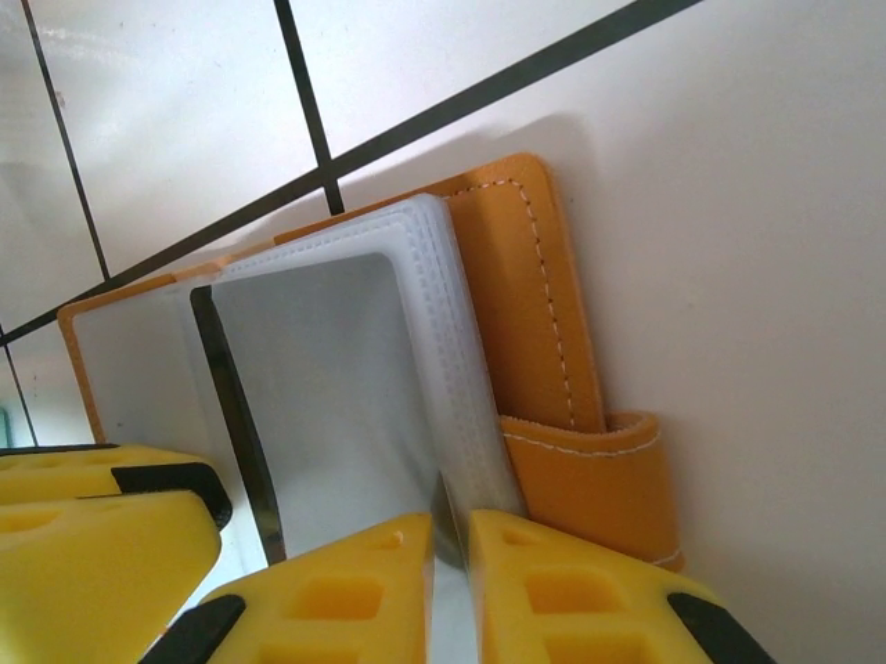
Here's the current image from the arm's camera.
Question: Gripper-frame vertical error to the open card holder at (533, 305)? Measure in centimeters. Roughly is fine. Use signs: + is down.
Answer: -4

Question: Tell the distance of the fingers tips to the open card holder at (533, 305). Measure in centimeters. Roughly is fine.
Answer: 4

